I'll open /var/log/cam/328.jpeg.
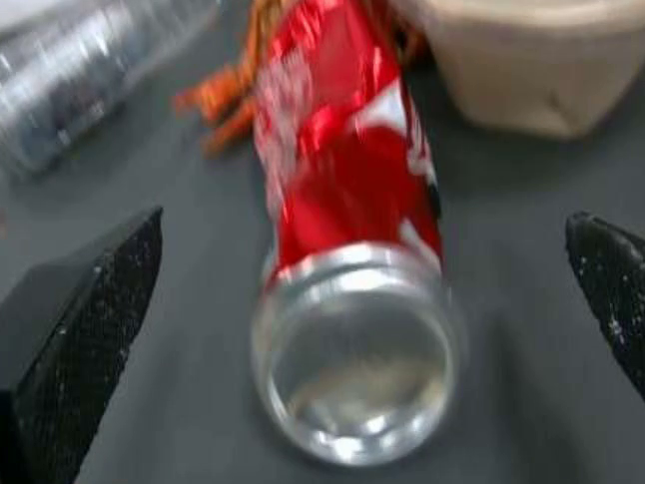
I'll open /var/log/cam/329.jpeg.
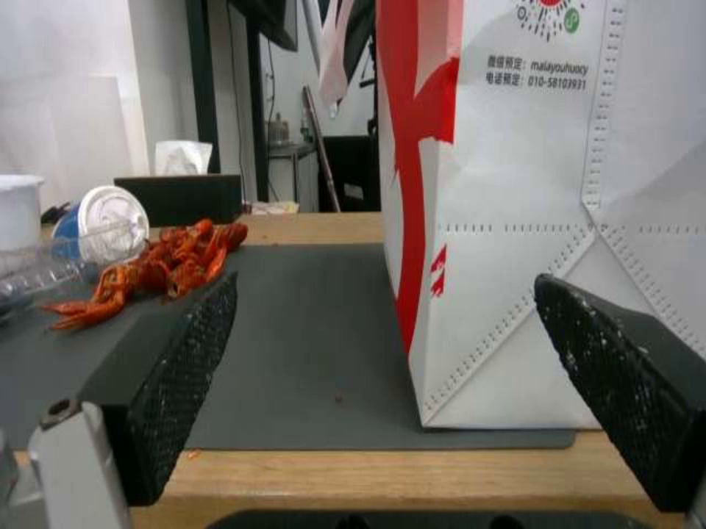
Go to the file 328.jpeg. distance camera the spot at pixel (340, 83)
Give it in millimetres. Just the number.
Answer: 167
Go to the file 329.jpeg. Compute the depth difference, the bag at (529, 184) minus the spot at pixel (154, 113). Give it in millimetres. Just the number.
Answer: -656
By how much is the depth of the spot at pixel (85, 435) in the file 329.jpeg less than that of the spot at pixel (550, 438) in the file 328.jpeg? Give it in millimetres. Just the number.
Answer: 84
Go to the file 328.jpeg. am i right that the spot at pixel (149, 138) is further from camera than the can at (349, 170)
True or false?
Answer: true
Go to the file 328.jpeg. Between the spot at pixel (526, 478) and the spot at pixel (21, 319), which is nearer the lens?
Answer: spot at pixel (21, 319)
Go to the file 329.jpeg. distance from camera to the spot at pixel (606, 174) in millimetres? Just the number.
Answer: 186
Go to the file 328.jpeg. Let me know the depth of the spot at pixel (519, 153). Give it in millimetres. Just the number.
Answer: 217
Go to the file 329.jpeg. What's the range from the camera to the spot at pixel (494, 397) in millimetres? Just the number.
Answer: 213
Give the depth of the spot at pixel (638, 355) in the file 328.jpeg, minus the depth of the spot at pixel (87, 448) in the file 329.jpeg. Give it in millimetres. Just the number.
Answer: 33
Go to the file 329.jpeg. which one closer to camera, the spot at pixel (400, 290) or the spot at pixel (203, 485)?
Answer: spot at pixel (203, 485)
